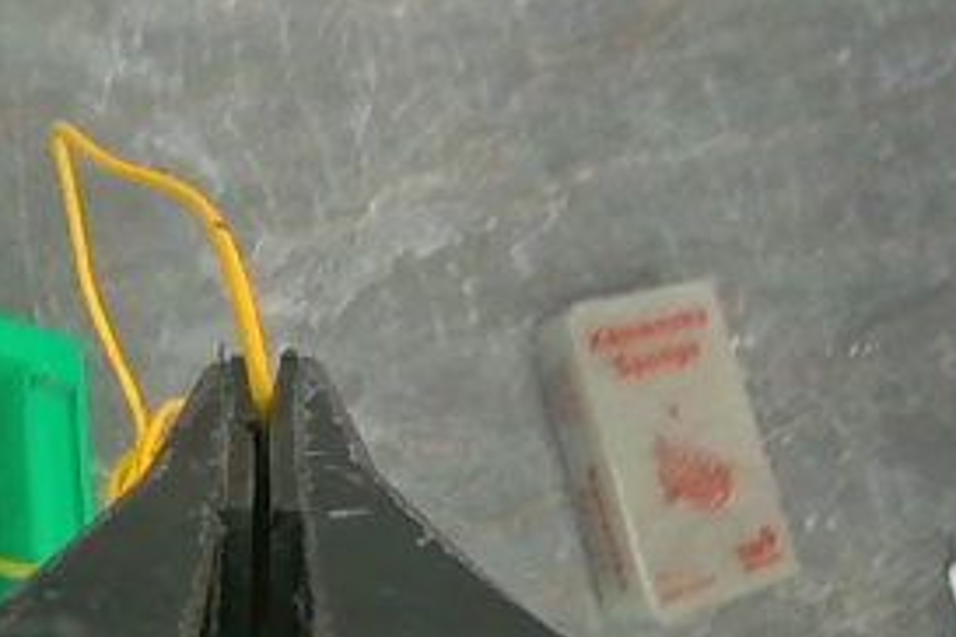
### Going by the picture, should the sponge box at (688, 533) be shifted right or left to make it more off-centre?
right

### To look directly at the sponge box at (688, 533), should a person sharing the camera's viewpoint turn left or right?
right

